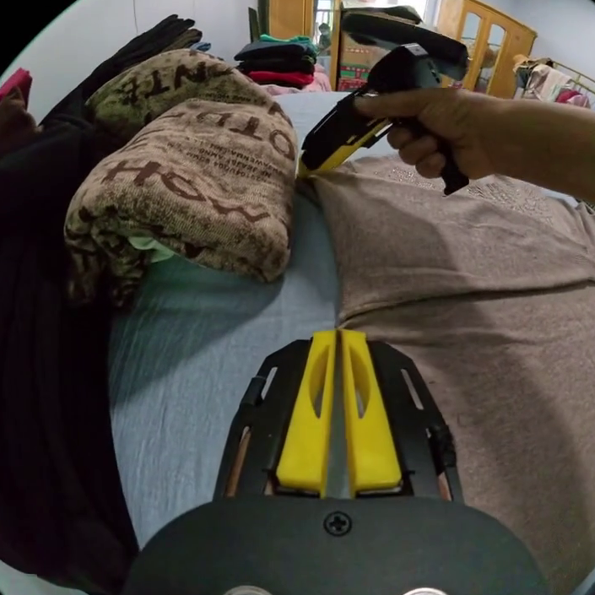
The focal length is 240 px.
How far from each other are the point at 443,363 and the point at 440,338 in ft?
0.070

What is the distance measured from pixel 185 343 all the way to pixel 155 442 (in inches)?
3.37

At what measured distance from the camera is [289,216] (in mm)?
215

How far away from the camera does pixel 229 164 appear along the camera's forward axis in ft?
0.633

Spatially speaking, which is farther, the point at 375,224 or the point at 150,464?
the point at 375,224

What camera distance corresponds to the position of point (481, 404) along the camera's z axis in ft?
0.444

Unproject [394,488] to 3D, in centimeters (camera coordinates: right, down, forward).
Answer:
(2.6, 5.4, 5.0)

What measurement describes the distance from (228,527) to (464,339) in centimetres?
20.5

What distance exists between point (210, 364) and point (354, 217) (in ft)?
0.631

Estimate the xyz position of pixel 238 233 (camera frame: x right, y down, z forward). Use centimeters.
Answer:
(-4.2, -4.6, 16.7)

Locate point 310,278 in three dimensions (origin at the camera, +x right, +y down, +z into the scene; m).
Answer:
(0.011, -0.017, 0.217)

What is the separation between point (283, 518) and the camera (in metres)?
0.040

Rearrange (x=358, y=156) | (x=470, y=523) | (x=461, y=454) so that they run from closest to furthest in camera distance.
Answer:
(x=470, y=523) → (x=461, y=454) → (x=358, y=156)

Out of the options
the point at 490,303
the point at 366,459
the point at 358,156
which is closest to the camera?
the point at 366,459

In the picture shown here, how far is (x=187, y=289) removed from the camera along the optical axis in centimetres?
22.5

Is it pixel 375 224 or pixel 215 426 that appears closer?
pixel 215 426

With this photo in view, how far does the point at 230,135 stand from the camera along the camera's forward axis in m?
0.199

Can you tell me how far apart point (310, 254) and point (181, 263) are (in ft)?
0.451

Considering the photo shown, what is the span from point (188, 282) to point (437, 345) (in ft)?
0.773

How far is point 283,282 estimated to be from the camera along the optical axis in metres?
0.217

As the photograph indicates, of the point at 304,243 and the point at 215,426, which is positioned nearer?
the point at 215,426

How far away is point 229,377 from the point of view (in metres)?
0.175

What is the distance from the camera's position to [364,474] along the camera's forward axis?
0.053 metres
